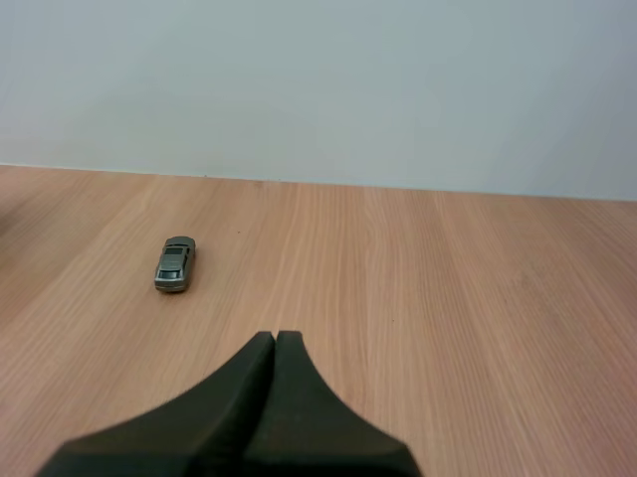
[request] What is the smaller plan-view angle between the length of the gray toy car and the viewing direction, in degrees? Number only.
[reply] 8
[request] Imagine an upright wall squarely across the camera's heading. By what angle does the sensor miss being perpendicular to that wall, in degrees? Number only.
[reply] 56
